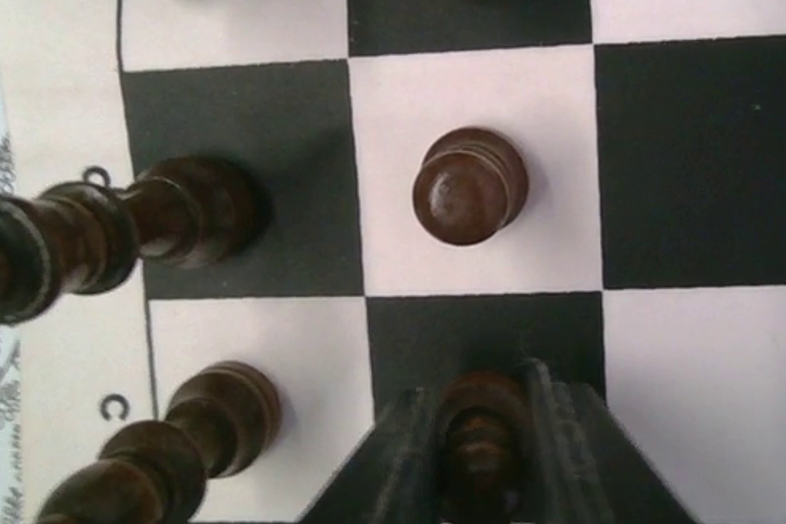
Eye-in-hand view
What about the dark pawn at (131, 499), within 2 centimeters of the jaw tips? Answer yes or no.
no
